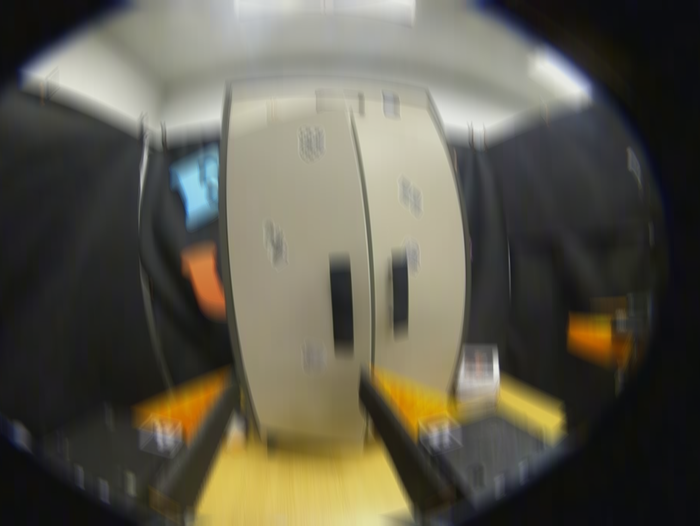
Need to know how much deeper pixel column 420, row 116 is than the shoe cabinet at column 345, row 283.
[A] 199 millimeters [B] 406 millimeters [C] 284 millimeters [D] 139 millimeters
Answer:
D
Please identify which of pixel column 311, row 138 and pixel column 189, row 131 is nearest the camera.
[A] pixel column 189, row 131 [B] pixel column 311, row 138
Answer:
B
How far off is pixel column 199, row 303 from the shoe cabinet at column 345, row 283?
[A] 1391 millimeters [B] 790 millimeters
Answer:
B
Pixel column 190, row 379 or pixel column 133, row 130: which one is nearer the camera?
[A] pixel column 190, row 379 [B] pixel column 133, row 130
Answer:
B
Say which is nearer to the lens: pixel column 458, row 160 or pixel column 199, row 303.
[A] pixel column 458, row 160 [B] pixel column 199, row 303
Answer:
B
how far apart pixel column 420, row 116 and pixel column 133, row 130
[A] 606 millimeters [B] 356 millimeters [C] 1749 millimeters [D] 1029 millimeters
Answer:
D
